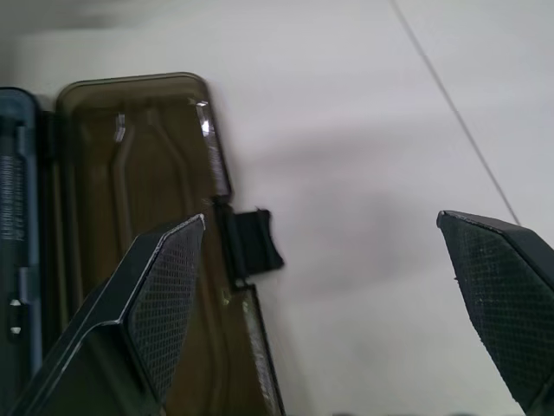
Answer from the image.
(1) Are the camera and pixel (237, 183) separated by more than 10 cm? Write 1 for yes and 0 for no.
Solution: 1
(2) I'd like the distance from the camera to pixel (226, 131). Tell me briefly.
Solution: Roughly 19.5 cm.
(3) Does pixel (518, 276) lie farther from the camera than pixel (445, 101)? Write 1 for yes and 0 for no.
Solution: 0
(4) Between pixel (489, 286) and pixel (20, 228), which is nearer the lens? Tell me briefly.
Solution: Pixel (489, 286) sits closer.
